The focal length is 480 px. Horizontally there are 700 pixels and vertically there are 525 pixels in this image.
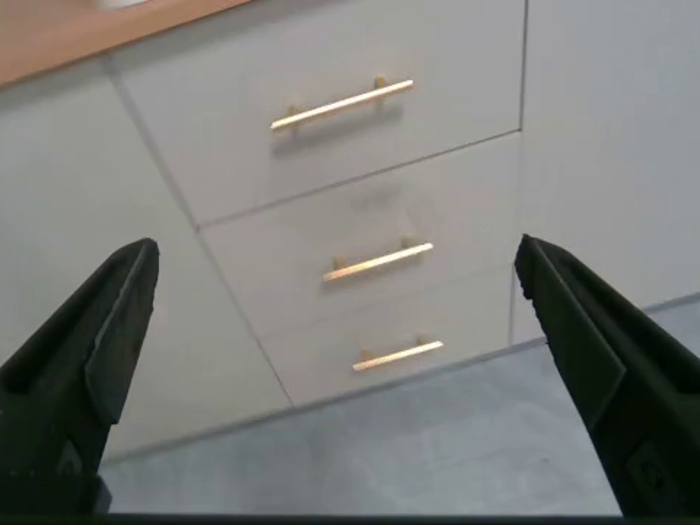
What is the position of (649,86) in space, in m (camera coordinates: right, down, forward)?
(0.370, -0.219, 0.623)

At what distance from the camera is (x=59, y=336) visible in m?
0.082

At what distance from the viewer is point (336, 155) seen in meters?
0.562

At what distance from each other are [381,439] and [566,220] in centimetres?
50.8

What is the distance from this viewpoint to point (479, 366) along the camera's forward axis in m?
0.971

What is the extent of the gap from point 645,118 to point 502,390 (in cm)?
51.9

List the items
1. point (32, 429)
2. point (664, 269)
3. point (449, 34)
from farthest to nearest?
point (664, 269) → point (449, 34) → point (32, 429)

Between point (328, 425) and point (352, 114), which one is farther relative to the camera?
point (328, 425)

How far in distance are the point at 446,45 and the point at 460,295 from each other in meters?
0.406

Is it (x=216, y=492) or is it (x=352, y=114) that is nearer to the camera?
(x=352, y=114)

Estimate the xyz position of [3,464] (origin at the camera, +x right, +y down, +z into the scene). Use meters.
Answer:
(-0.048, 0.028, 0.061)

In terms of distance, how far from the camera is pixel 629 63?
592 mm

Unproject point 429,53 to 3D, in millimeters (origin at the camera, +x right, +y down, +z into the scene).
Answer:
(83, -222, 512)

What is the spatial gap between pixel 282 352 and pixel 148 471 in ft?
1.552

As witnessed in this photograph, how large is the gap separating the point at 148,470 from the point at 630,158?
3.424ft

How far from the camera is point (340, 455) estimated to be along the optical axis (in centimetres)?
91.2

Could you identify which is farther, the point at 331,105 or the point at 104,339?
the point at 331,105

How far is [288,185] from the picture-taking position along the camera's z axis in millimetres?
574

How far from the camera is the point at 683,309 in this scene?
3.193ft

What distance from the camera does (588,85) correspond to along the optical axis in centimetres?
59.7

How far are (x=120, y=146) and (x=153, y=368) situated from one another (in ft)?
1.283

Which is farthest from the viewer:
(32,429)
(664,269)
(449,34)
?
(664,269)

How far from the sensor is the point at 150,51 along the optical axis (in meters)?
0.432
